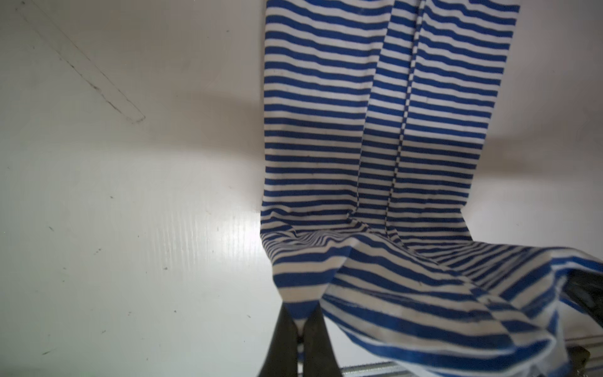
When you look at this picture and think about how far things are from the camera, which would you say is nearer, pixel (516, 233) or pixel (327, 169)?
pixel (327, 169)
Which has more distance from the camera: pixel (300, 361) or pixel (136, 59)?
pixel (136, 59)
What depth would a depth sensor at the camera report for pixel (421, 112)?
about 0.196 metres
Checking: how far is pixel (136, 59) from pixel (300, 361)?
about 0.204 metres
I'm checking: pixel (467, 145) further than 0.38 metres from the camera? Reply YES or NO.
NO
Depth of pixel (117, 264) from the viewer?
about 0.187 metres
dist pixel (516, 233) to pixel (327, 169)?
about 0.256 metres
